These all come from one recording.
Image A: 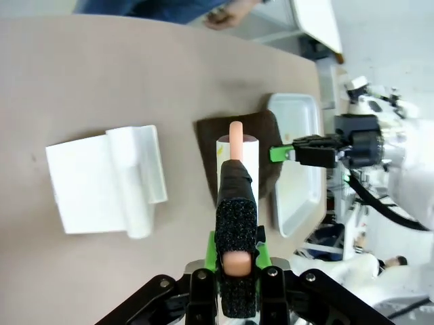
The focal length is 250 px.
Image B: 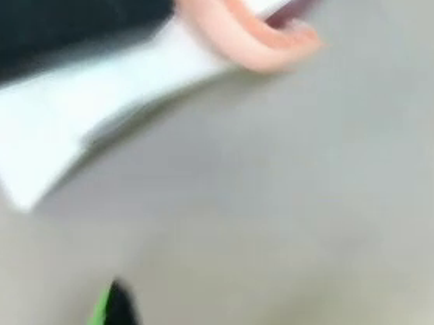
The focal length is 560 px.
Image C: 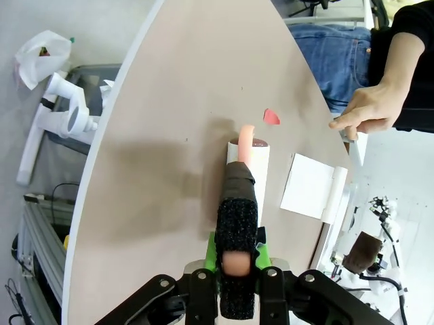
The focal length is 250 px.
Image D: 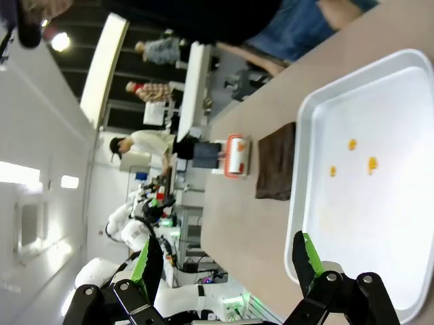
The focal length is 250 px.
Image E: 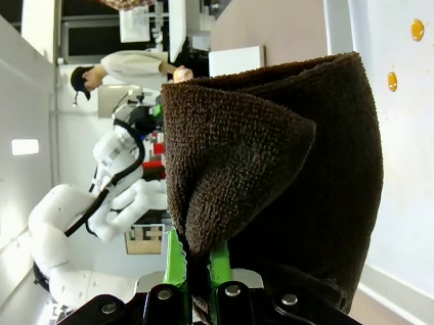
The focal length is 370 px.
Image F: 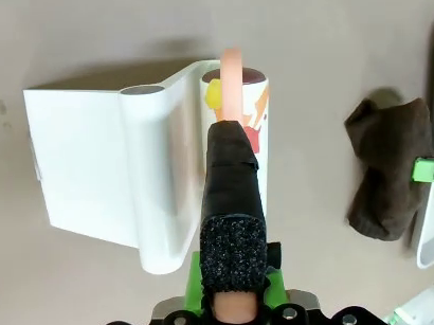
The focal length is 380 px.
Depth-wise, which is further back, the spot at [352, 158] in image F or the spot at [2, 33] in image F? The spot at [352, 158] in image F is the more distant one.
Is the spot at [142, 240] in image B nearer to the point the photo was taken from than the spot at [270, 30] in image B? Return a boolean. False
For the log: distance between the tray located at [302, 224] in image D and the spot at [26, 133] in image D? Around 297.3 centimetres, point to point.
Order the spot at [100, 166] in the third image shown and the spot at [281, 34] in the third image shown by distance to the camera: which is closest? The closer one is the spot at [100, 166] in the third image shown.
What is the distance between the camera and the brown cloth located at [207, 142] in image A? The brown cloth located at [207, 142] in image A sits about 40.1 centimetres away.
